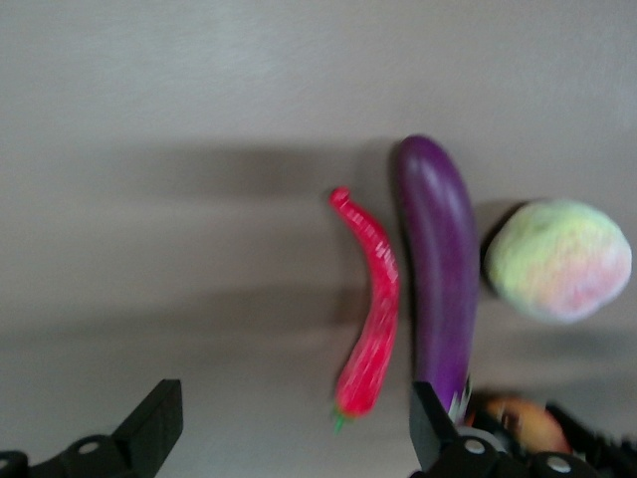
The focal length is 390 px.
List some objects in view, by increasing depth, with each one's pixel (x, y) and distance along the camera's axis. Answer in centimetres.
green and pink peach: [561, 261]; 22.0 cm
purple eggplant: [439, 218]; 22.4 cm
red chili pepper: [358, 385]; 26.4 cm

